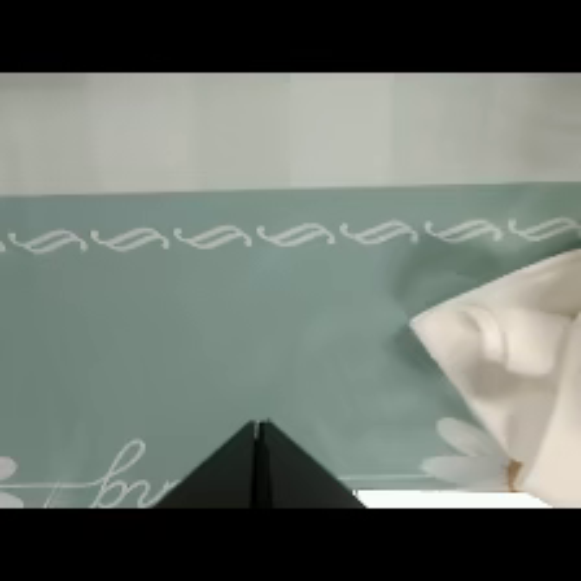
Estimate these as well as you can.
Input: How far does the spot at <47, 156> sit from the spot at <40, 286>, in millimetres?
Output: Straight line: 59 millimetres.
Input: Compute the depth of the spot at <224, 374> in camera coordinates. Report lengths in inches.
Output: 11.4 inches, roughly.
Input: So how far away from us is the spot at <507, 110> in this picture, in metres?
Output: It's roughly 0.251 metres from the lens.
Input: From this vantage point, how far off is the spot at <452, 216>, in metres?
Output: The camera is 0.266 metres from the spot at <452, 216>.
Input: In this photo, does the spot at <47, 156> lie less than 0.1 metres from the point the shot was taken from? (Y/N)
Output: N
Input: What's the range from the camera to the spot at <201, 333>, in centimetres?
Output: Depth: 28.3 centimetres.
